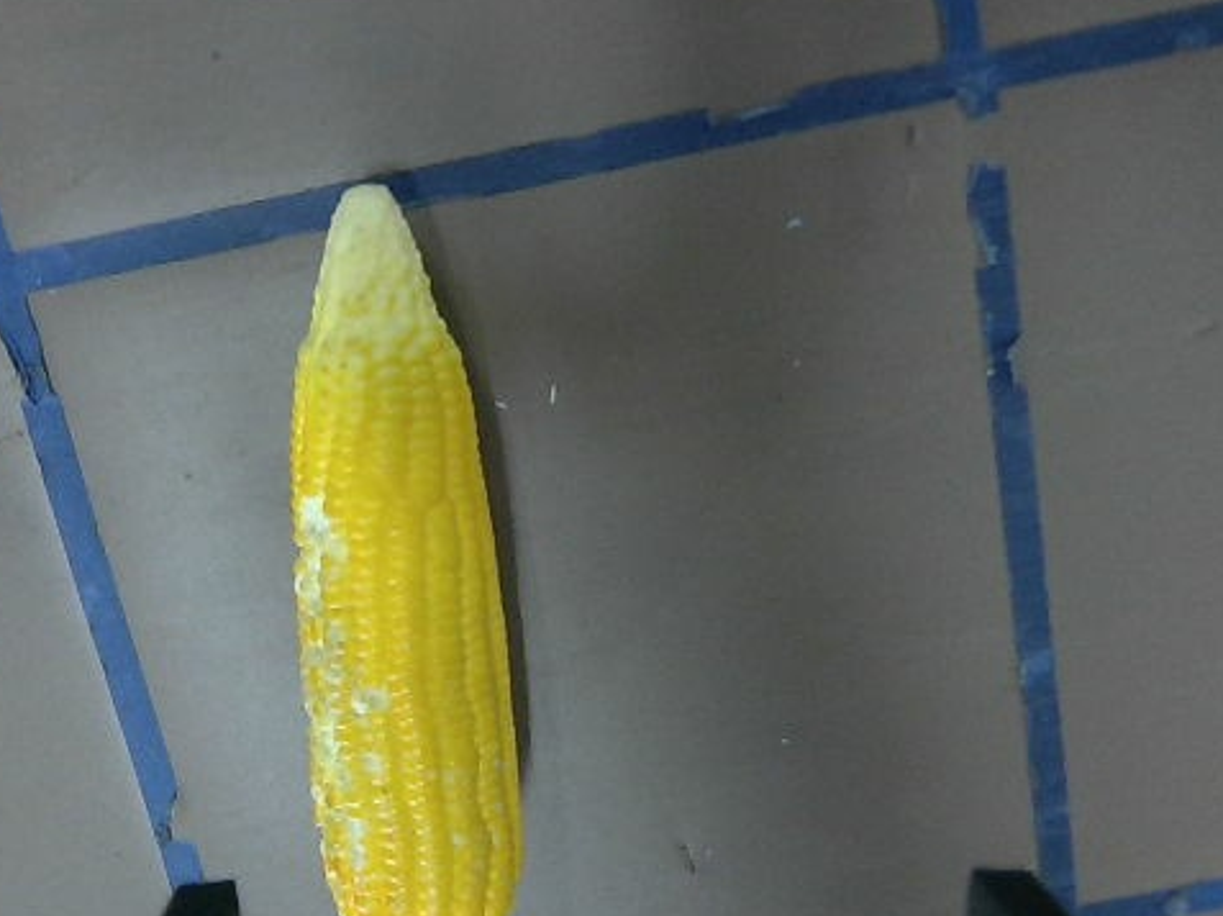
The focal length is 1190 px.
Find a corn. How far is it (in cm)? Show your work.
Location: (406, 686)
Edge pixels: (296, 577), (493, 561)
Apparent span = sqrt((493 - 296)**2 + (577 - 561)**2) = 198 px
Physical span ~ 4.6 cm
Distance = focal length * physical span / apparent span = 1190 * 4.6 / 198 = 27.6 cm
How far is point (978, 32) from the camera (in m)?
0.278
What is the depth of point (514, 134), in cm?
28.2
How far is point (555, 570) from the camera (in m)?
0.312
